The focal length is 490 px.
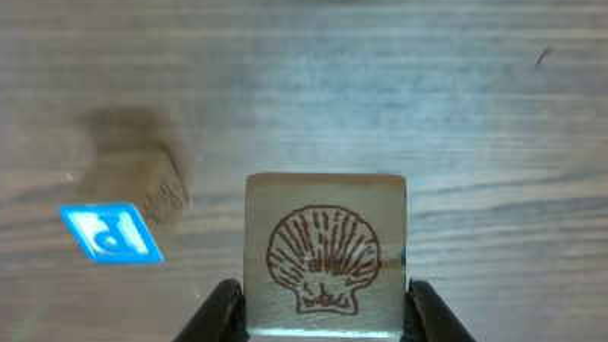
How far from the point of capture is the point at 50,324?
29.3cm

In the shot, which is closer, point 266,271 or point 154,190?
point 266,271

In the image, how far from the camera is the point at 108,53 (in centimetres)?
16.5

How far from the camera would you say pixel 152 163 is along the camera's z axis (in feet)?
0.619

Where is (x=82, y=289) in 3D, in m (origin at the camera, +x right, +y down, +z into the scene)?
(-0.114, 0.061, 0.265)

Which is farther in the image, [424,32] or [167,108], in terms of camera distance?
[167,108]

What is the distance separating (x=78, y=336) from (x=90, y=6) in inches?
8.53

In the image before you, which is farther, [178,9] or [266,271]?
[178,9]

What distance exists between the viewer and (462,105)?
6.36 inches

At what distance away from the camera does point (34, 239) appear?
0.240 meters

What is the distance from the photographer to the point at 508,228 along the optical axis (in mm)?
198

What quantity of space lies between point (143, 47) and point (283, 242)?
10.0 cm

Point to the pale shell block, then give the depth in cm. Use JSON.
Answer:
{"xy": [327, 254], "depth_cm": 9.2}

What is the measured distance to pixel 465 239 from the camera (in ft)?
0.673

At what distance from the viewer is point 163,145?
19.0cm

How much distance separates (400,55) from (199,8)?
0.064 metres

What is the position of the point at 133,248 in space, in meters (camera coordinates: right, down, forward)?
(-0.062, 0.028, 0.185)

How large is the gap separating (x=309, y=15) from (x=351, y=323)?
93 mm
